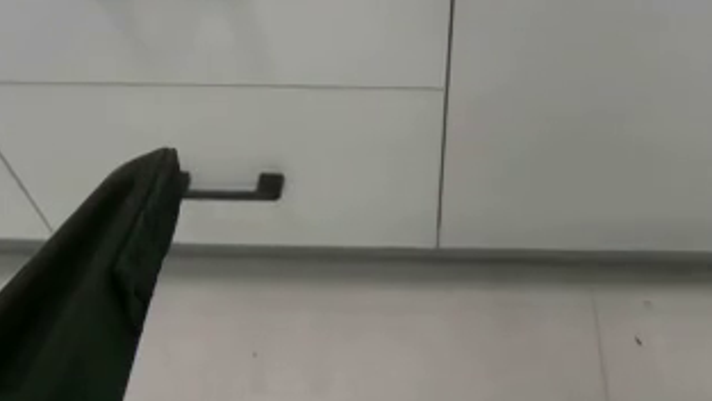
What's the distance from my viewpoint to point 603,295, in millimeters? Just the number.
777
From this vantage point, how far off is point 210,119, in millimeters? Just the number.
585
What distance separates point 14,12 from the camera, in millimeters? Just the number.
527
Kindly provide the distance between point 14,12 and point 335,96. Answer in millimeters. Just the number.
225
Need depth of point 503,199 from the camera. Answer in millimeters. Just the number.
634
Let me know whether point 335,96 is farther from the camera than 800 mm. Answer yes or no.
No.
